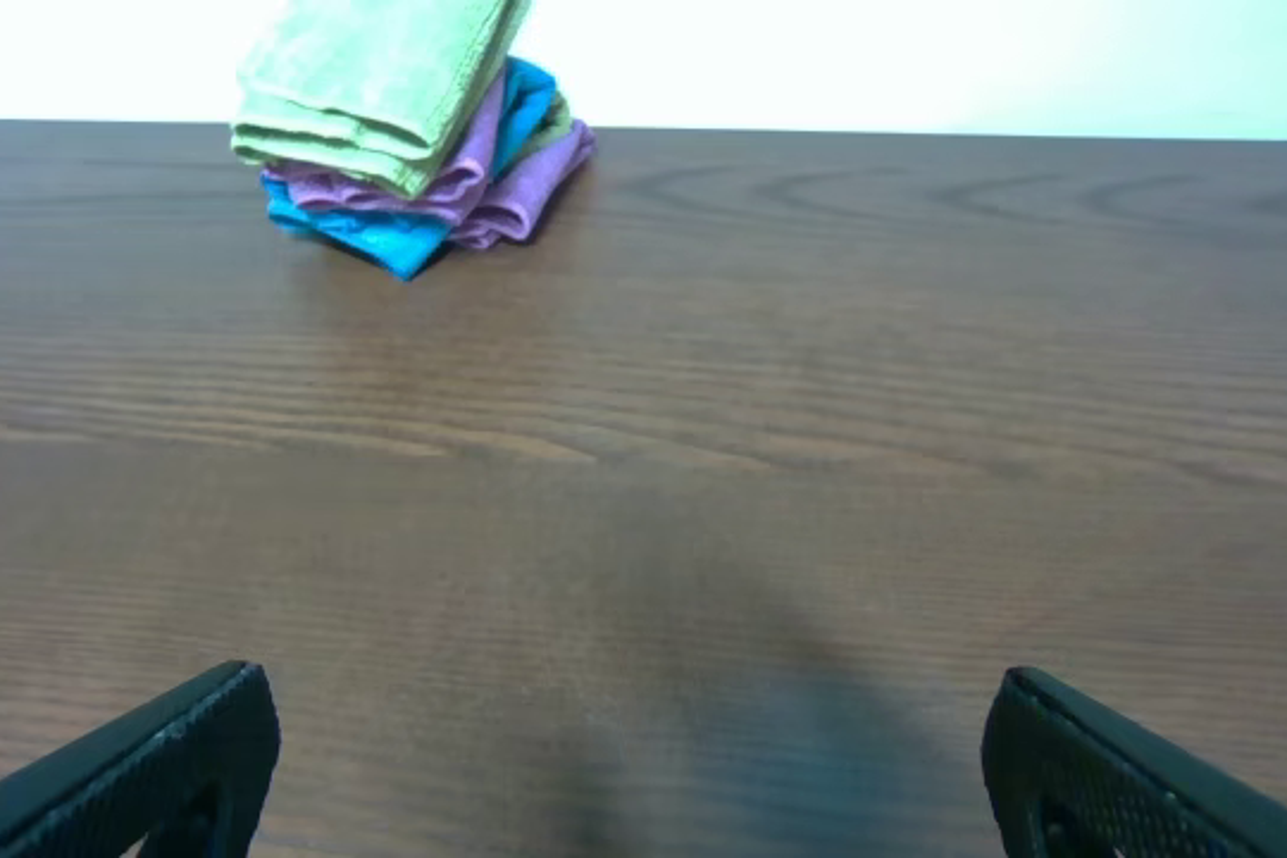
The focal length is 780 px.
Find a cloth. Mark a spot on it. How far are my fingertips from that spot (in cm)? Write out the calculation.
Where the fingertips would meet: at (617, 703), depth ≈ 9.5 cm
Cloth: at (370, 72), depth ≈ 36.6 cm
Forward = object depth - fingertip depth = 36.6 - 9.5 = 27.1 cm
Right of the fingertips ≈ -12.0 cm
Down from the fingertips ≈ -20.3 cm
Straight-line distance = √(forward² + right² + down²) = √(27.1² + (-12.0)² + (-20.3)²) = 35.9 cm
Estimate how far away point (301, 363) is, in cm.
37.4
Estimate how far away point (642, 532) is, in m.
0.29
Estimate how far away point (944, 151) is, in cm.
54.5
